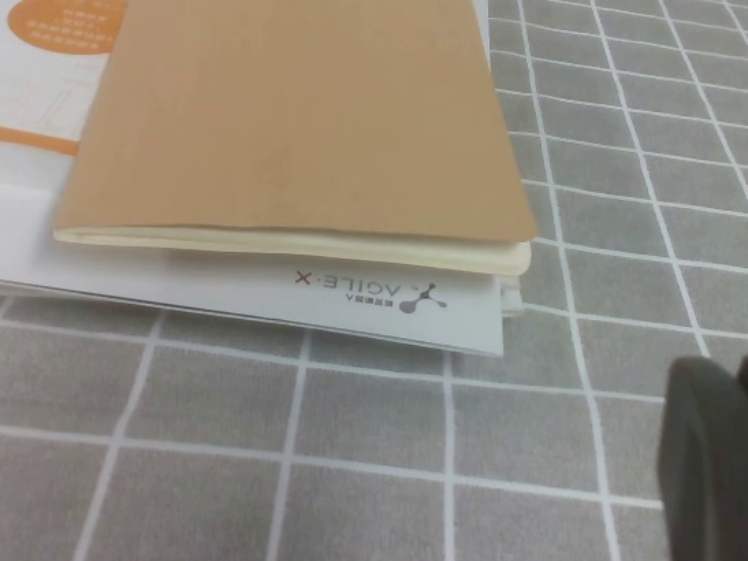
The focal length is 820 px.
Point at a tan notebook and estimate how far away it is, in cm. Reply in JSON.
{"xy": [297, 99], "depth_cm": 28.6}
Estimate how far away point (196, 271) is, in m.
0.257
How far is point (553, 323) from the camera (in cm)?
29.6
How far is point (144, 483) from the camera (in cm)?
22.6
